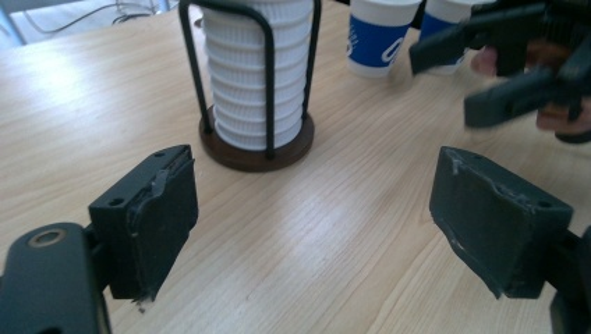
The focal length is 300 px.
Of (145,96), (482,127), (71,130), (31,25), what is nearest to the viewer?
(482,127)

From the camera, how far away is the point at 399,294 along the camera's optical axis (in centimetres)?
19.2

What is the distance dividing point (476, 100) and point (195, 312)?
7.73 inches

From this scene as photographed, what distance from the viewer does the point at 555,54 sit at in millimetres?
204

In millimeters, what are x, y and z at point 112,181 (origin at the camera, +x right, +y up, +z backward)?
(-145, -11, -239)

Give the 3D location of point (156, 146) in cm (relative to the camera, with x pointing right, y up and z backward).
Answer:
(-12.4, 1.8, -27.0)

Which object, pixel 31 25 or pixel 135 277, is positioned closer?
pixel 135 277

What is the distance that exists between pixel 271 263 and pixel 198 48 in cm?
33.0

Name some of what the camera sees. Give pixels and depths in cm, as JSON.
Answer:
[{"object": "cups", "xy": [379, 35], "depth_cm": 33.9}]

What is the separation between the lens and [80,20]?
72.62 inches

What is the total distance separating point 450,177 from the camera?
0.080 metres

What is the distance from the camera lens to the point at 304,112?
28.6 cm

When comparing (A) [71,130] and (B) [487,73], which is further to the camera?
(A) [71,130]

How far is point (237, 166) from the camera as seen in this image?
0.827ft

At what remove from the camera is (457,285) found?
0.199 meters

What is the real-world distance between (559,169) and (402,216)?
182mm

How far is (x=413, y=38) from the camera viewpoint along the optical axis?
481 mm

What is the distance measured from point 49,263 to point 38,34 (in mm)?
2271
